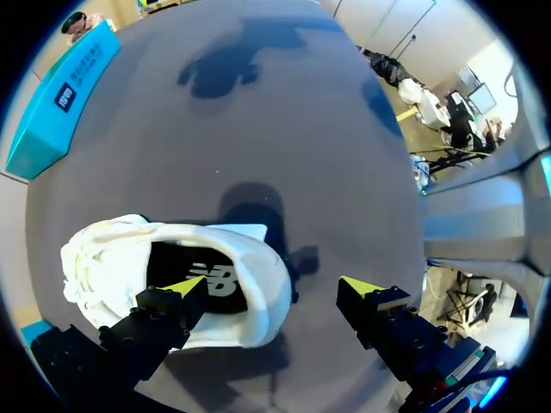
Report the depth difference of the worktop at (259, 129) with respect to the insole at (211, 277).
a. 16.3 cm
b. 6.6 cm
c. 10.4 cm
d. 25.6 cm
b
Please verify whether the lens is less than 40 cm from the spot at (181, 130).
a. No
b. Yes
b
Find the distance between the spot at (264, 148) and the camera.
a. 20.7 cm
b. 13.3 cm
a
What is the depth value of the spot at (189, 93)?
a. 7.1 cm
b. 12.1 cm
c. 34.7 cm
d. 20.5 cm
d
